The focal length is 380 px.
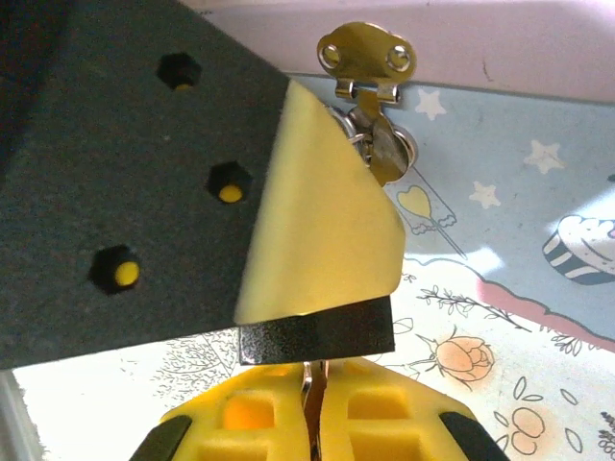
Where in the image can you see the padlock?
(388, 154)

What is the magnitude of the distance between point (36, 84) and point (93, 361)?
19.8 cm

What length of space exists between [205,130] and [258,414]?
0.181ft

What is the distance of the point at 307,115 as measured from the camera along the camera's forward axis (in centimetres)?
5.3

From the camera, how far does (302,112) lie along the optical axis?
0.053 metres

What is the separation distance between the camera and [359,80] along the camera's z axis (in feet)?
0.279

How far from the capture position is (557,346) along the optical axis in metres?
0.125

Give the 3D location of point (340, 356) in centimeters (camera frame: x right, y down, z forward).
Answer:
(0.6, 2.4, 7.1)

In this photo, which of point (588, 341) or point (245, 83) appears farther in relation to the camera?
point (588, 341)

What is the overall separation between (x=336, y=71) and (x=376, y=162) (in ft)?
0.089

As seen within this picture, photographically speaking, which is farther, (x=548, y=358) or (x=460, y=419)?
(x=548, y=358)

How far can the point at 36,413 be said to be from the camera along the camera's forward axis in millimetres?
199

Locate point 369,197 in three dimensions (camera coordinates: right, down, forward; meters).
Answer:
(0.010, -0.005, 0.062)

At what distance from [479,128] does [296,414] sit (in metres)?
0.070

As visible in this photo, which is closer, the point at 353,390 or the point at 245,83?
the point at 245,83

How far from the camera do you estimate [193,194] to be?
46 millimetres

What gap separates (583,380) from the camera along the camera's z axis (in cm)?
11.8

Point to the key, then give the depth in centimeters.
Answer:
[308, 371], 8.0 centimeters

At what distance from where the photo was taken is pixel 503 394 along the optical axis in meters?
0.124
